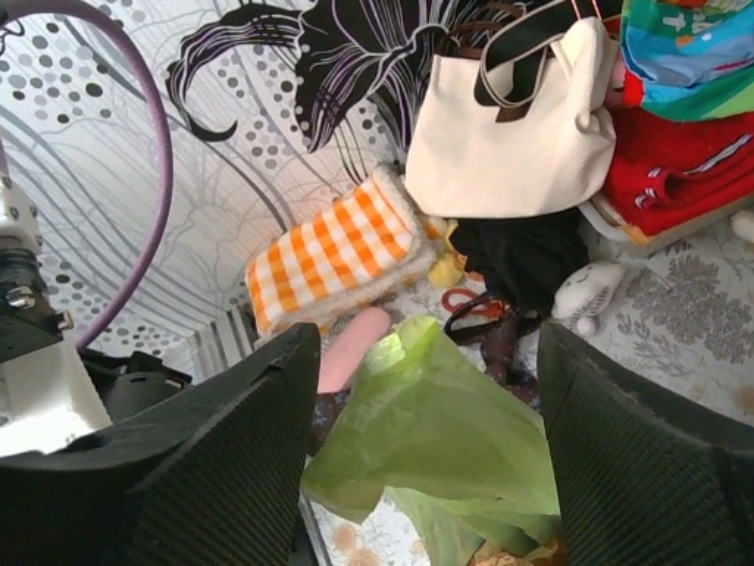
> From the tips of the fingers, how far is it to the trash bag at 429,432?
1.5 in
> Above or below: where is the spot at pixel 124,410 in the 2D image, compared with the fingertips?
below
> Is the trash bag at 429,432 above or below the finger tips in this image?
below
